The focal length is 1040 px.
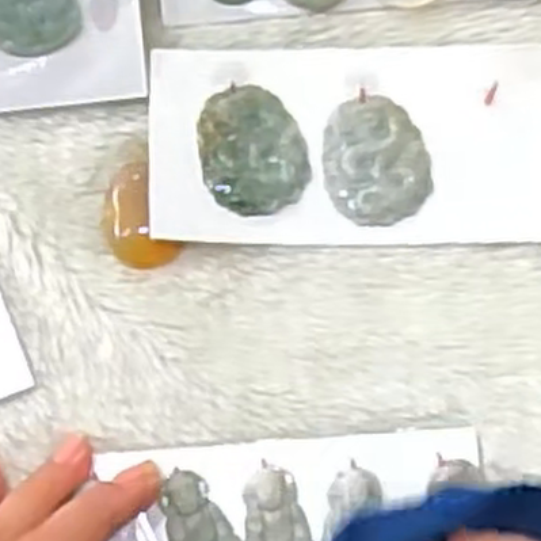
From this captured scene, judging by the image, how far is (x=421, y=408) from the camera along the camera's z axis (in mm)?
391

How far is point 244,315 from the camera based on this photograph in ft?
1.284

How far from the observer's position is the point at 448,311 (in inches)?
15.63

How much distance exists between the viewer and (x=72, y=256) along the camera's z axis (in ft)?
1.268

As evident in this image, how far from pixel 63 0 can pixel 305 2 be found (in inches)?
3.68

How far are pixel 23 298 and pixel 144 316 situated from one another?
4.6 centimetres

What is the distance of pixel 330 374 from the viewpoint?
0.391 metres

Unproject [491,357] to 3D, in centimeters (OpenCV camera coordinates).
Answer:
(8.1, 3.2, 39.5)

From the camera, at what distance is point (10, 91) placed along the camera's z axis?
39.8 centimetres

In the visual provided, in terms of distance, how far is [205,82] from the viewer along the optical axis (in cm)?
40.5

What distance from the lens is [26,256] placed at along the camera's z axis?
0.386 metres

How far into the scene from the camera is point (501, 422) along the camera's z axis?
0.392 m

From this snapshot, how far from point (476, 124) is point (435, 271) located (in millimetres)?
59

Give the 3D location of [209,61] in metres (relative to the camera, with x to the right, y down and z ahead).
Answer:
(-0.024, -0.080, 0.407)

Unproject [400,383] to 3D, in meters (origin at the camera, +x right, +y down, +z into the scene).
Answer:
(0.048, 0.042, 0.392)

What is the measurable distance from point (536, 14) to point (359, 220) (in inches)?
4.23

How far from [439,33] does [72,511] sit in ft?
0.750

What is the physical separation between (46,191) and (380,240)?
12.7cm
